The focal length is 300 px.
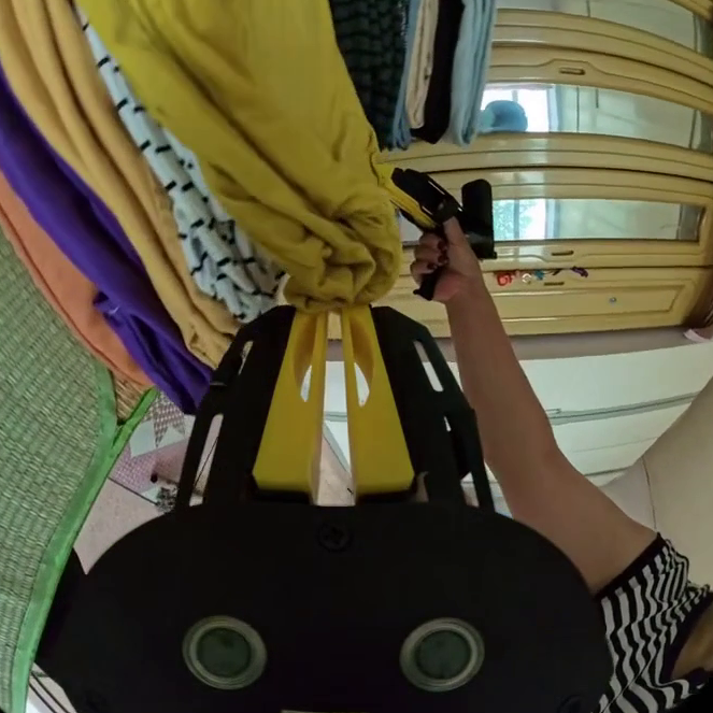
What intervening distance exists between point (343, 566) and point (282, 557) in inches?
0.43

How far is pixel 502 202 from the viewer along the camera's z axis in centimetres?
72.7

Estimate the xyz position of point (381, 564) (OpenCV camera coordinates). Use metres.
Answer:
(0.005, 0.038, 0.049)

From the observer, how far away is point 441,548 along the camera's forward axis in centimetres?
5.1

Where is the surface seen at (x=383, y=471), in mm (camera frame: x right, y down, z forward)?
(7, 27, 70)

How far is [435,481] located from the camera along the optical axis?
0.068 metres

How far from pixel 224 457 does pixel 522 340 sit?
3.865ft

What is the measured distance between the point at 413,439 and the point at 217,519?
0.160 feet

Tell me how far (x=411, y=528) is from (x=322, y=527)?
0.055 feet

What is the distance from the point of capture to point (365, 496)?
6.8 cm

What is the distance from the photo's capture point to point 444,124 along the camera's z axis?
33.9 cm

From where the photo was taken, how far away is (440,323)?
42.71 inches

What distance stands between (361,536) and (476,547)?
0.074ft

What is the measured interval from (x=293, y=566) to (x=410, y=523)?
2.3 centimetres

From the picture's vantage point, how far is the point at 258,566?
0.154 feet

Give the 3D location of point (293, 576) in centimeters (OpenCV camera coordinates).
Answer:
(-1.0, 4.0, 4.6)

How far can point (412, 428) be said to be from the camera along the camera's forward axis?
0.256 feet

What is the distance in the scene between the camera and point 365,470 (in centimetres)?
7.0
